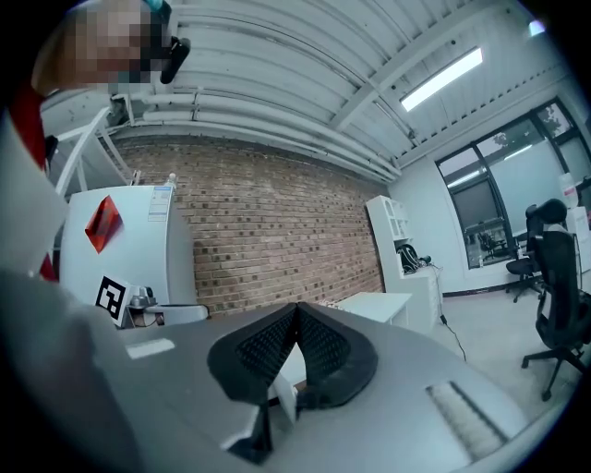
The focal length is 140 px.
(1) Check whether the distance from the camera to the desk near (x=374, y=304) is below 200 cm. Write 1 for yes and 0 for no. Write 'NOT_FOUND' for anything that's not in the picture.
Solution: 1
